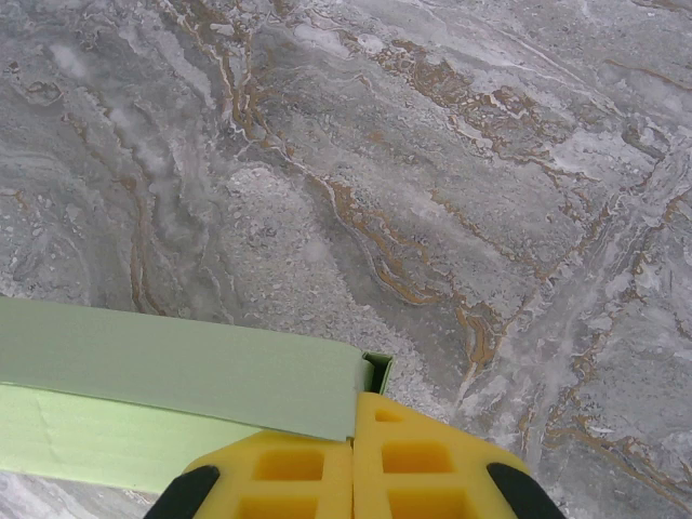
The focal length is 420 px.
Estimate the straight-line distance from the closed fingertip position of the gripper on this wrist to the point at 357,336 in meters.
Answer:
0.116

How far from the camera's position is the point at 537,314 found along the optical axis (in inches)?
8.25

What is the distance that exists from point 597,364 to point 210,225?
0.208 metres

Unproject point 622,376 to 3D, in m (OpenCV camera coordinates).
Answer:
(0.132, 0.056, 0.200)

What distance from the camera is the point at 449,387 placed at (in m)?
0.201

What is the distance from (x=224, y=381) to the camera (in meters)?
0.082

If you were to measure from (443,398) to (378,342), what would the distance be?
0.040m

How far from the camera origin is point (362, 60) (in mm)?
254

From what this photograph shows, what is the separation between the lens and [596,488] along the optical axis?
7.39 inches

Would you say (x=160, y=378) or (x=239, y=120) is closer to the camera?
(x=160, y=378)

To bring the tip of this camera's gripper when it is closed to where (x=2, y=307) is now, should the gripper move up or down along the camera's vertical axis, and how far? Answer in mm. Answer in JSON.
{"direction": "up", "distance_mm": 25}

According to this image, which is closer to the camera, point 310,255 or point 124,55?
point 310,255

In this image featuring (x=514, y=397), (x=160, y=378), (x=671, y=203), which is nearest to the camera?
(x=160, y=378)

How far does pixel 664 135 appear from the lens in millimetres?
235

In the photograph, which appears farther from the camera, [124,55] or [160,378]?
[124,55]

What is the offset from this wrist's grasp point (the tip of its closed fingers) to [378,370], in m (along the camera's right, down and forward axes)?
(0.007, -0.006, 0.020)

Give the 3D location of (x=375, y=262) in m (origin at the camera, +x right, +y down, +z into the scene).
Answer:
(0.015, 0.001, 0.220)

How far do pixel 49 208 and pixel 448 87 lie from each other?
237mm

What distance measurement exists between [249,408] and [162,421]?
20 millimetres

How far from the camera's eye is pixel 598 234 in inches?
8.66

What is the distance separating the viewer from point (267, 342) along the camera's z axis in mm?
95

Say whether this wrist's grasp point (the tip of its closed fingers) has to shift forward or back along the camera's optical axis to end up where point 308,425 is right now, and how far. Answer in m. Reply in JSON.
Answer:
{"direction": "back", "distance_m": 0.017}

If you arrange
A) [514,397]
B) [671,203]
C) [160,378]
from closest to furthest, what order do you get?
1. [160,378]
2. [514,397]
3. [671,203]

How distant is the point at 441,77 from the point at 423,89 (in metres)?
0.014

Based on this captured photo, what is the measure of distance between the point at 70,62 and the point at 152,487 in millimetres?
271

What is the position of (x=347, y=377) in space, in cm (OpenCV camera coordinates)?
(0.0, 2.4, 8.7)

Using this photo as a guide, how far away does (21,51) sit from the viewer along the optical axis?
0.864 feet
